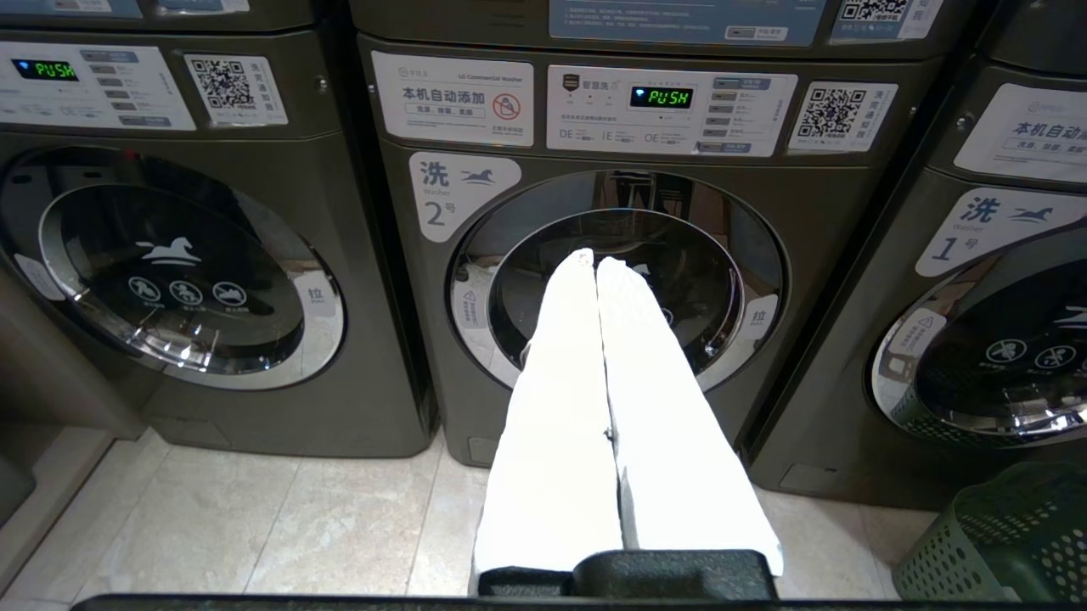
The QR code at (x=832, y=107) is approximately 7 centimetres in width.
